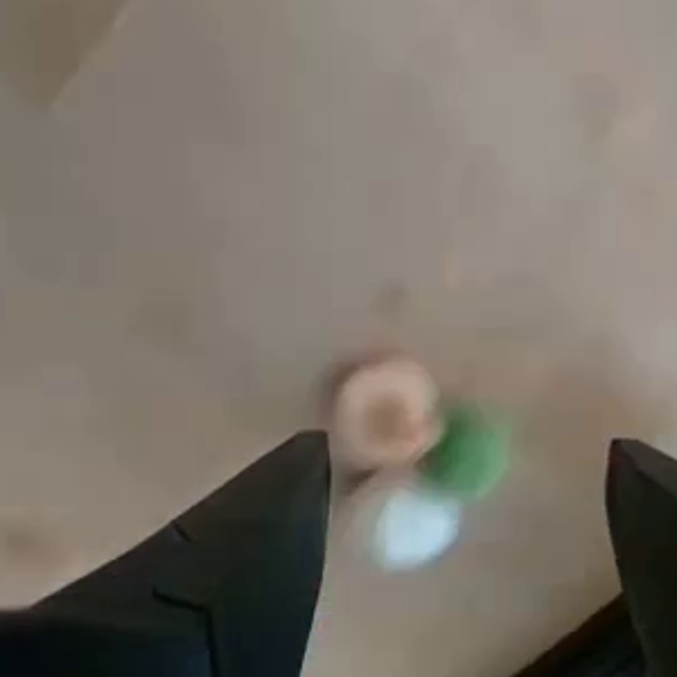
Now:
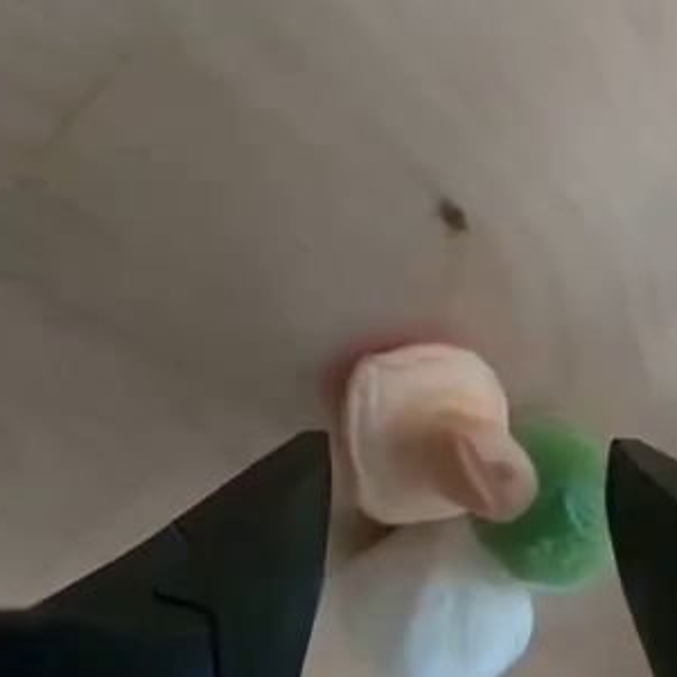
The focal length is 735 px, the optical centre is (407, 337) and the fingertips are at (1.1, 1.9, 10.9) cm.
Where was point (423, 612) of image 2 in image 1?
[390, 515]
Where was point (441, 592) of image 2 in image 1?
[401, 503]
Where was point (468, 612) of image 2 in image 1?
[418, 513]
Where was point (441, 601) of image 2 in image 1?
[401, 507]
